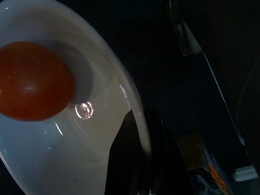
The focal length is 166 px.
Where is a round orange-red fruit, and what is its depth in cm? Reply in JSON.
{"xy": [35, 82], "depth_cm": 9.9}
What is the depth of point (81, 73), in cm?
12.3
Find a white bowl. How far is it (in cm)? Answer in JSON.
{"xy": [82, 138], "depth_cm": 15.3}
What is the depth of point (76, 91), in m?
0.135
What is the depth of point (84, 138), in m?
0.151
